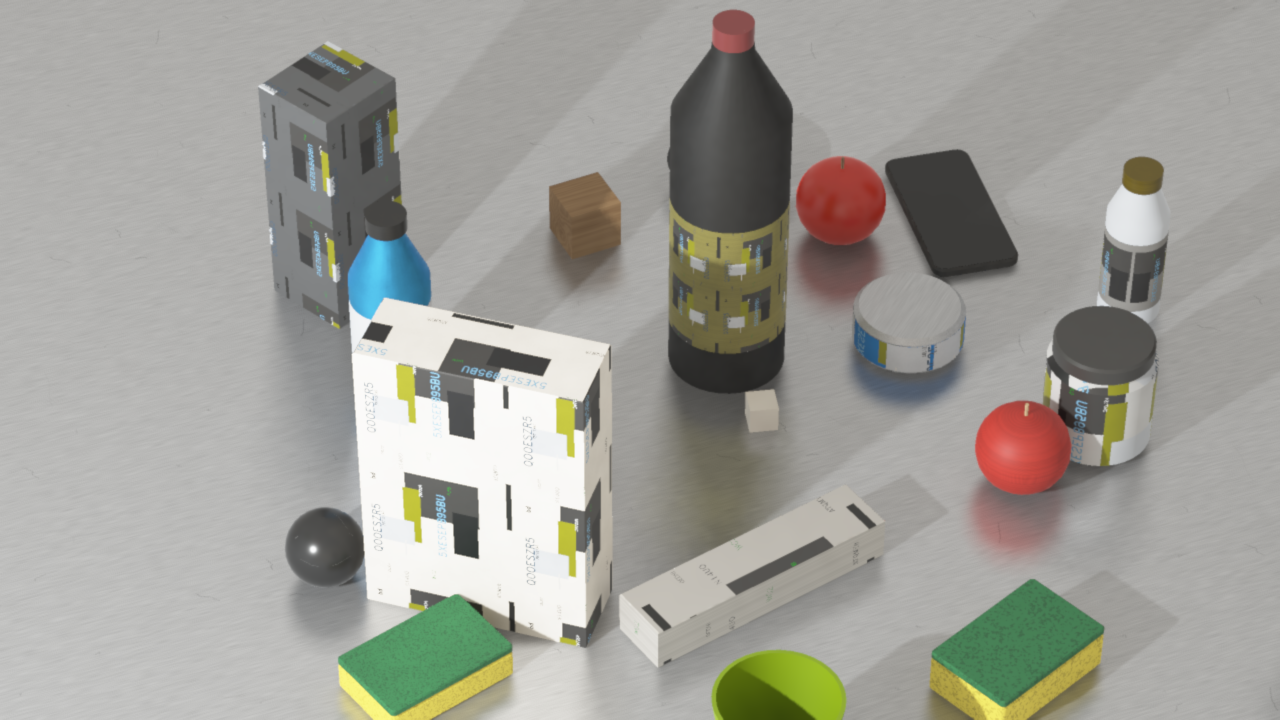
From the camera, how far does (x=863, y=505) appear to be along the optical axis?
107.06 inches

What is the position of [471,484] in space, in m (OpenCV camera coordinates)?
(-0.114, 0.084, 2.590)

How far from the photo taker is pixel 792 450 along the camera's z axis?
2813mm

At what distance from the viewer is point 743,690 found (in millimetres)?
2549

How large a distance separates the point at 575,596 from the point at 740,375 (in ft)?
0.956

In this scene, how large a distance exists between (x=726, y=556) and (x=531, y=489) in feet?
0.581

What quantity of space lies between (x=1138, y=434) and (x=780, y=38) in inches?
22.55

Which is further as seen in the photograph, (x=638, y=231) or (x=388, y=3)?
(x=388, y=3)

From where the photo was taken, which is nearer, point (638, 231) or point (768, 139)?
point (768, 139)

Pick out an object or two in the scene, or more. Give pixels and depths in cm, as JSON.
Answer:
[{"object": "phone", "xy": [951, 213], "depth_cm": 300.6}]

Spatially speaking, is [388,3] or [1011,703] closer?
[1011,703]

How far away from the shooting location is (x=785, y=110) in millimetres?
2725

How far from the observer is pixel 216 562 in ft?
8.938

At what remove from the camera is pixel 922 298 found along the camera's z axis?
2.888 metres

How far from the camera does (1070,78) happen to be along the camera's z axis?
3.151 metres

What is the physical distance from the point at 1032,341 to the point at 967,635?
356 mm

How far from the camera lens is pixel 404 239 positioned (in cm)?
272.9

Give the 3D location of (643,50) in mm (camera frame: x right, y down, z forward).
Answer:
(3, -257, 3179)
